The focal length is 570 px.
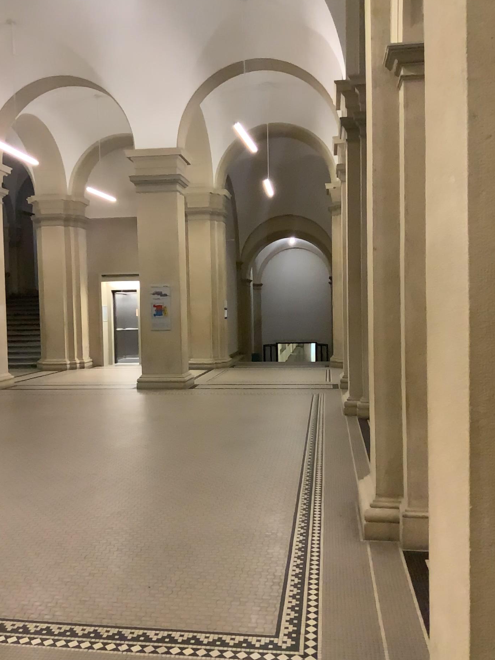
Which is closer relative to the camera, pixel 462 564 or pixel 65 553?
pixel 462 564

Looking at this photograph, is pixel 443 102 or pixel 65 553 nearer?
pixel 443 102

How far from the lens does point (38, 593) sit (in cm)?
316

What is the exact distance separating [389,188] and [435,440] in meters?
2.65

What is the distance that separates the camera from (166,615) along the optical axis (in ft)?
9.58

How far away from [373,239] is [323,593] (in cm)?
226

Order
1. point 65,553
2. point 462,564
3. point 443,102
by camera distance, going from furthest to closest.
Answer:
point 65,553 → point 443,102 → point 462,564

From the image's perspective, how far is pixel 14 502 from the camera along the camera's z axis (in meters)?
4.53

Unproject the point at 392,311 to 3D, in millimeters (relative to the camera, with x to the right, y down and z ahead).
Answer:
(959, -121, 3769)

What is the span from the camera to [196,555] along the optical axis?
359 cm

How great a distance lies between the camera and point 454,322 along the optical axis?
4.56 feet

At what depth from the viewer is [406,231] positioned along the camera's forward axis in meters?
3.63

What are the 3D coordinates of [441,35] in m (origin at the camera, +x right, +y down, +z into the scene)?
(0.52, -0.80, 1.54)

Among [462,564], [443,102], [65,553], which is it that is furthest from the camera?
[65,553]

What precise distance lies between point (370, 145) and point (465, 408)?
2955mm

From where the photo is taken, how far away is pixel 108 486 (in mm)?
4921

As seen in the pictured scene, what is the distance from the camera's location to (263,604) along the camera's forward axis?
3.01 m

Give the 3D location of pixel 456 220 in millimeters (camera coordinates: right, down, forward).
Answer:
(496, -259, 1349)

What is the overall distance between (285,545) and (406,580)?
82cm

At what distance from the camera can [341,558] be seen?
3517 millimetres

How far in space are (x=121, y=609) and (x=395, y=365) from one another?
2195mm

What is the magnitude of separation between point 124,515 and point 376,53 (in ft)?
12.3
